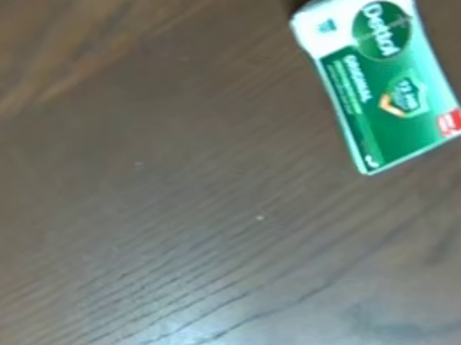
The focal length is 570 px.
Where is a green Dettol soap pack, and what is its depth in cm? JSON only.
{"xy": [358, 25], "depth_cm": 26.6}
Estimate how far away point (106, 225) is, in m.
0.322
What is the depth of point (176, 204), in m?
0.316
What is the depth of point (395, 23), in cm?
26.4
